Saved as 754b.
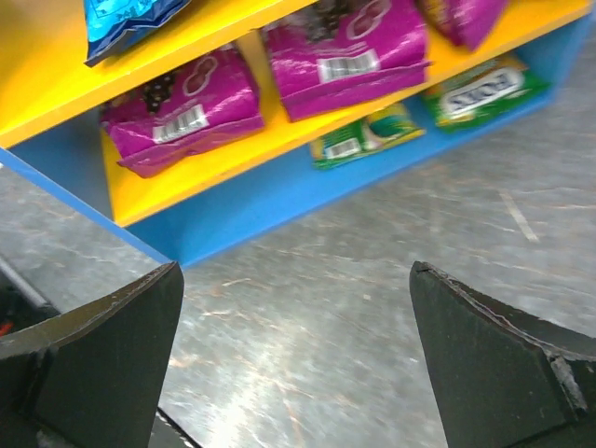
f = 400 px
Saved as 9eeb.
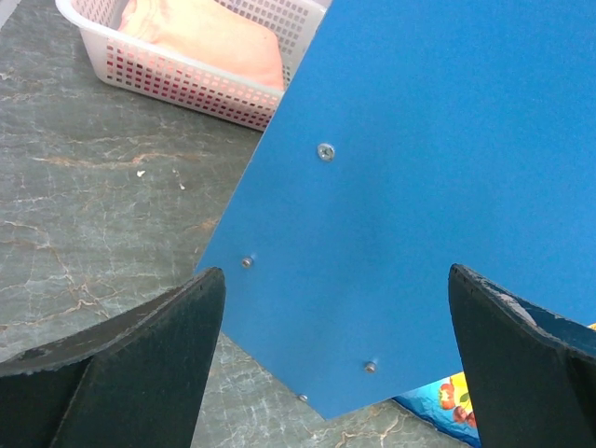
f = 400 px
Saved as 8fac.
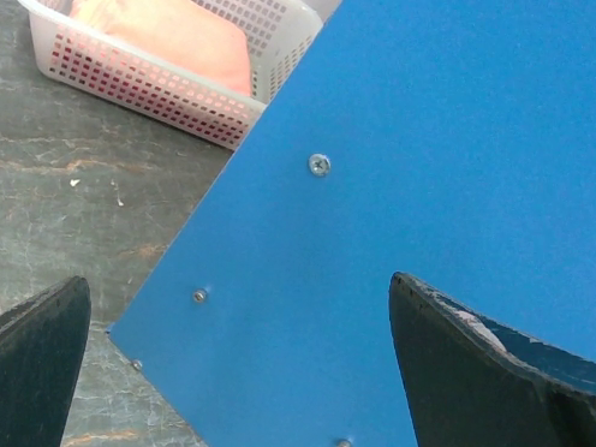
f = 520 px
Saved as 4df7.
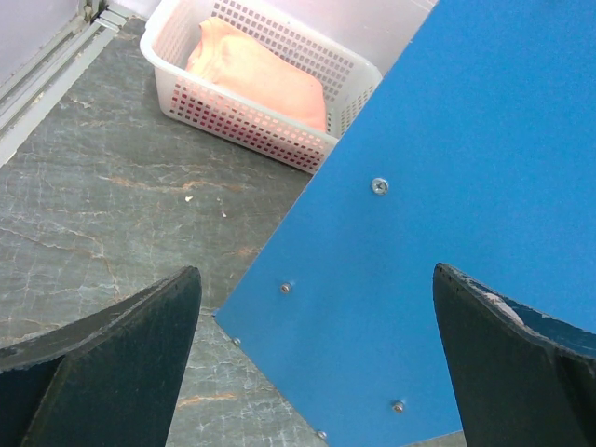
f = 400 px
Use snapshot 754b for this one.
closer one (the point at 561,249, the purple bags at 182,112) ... purple bags at 182,112
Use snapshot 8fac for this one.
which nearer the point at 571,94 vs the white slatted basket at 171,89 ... point at 571,94
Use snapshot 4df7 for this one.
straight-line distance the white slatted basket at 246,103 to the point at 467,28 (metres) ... 0.377
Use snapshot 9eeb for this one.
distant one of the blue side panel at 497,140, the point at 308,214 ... point at 308,214
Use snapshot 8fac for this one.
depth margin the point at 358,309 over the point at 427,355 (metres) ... 0.146
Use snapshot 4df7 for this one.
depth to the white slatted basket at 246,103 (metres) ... 0.514
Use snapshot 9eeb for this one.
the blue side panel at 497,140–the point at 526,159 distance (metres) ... 0.015
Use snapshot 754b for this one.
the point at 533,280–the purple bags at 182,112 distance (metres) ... 0.378
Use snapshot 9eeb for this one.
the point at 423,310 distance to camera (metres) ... 0.249
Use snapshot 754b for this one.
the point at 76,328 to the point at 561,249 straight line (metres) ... 0.459
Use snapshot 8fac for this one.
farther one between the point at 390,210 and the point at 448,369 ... point at 390,210
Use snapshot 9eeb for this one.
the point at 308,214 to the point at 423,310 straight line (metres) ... 0.096
